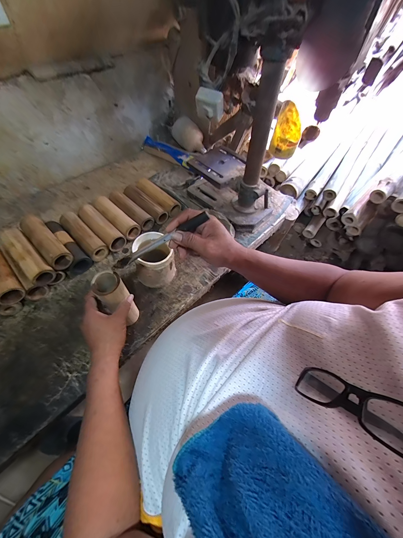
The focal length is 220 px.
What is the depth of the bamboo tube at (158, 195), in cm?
77.9
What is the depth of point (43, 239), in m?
0.549
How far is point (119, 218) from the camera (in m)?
0.669
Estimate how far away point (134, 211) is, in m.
0.702
